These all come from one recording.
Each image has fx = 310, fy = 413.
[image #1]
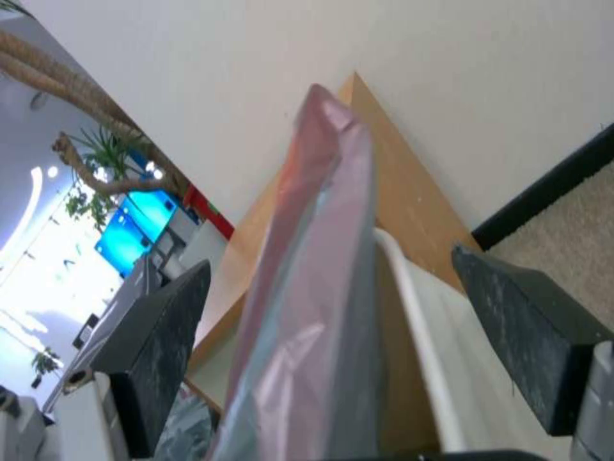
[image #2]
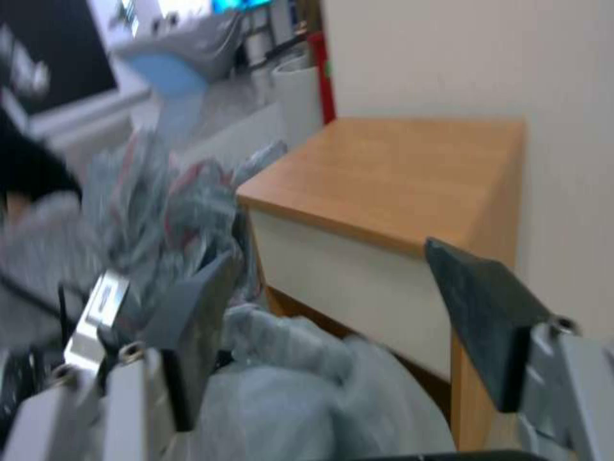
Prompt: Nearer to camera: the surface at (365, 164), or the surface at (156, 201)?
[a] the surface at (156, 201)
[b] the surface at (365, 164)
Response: [b] the surface at (365, 164)

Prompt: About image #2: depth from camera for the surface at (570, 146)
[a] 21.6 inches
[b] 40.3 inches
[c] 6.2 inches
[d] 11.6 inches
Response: [a] 21.6 inches

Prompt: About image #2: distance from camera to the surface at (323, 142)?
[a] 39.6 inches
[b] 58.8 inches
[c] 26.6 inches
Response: [c] 26.6 inches

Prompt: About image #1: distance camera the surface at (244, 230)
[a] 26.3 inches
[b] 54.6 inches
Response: [a] 26.3 inches

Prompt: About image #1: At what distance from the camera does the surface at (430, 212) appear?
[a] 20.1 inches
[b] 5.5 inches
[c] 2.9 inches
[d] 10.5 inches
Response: [a] 20.1 inches

